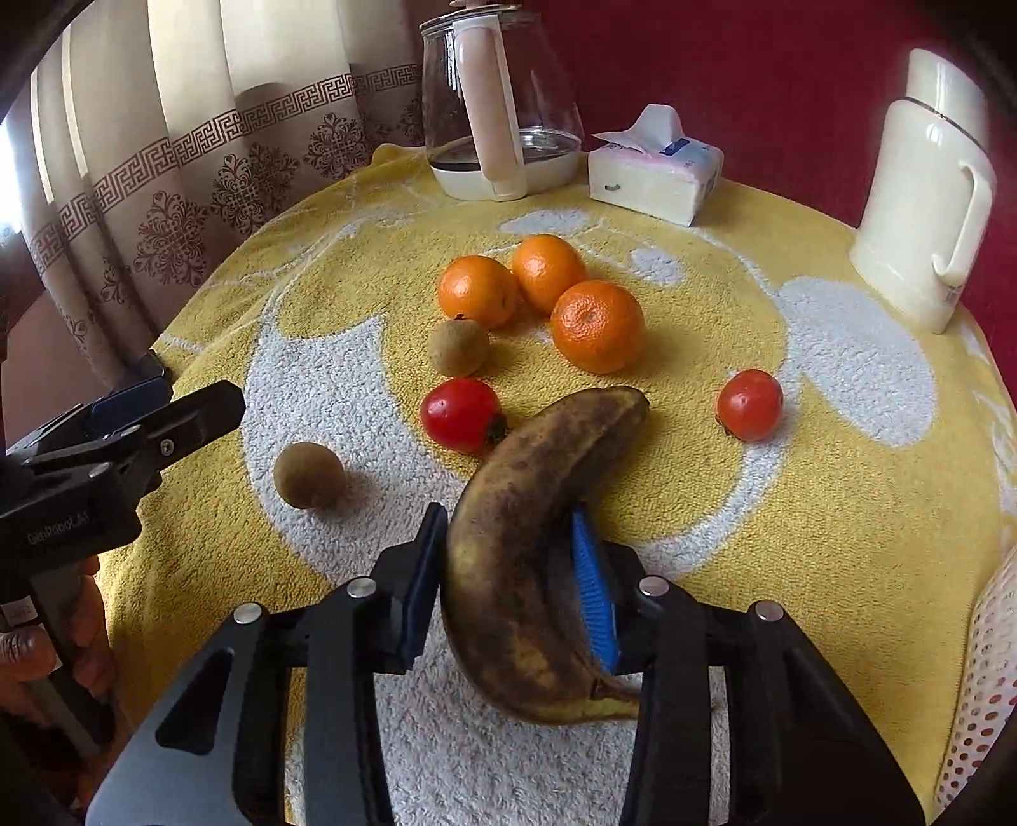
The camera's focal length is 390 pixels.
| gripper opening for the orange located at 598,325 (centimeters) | 4.0 |
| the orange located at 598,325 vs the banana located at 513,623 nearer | banana |
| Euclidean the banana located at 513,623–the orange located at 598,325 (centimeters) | 11.3 |
